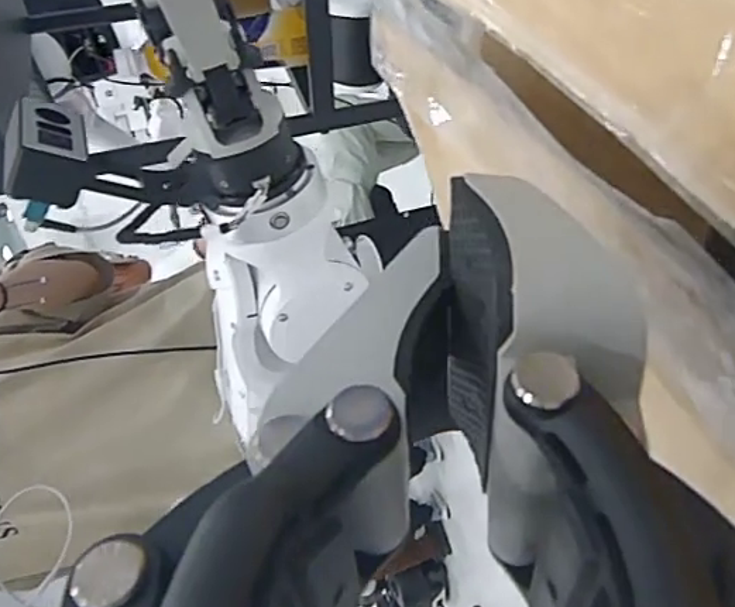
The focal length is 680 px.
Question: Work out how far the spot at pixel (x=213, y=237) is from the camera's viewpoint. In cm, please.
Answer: 43.7 cm

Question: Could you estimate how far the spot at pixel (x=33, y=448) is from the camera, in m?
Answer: 1.058 m

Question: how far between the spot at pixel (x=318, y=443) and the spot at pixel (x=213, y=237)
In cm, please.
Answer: 36.6 cm

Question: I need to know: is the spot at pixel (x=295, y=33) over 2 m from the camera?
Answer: no

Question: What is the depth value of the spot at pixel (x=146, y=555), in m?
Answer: 0.077 m

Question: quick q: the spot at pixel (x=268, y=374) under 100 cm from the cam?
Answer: yes

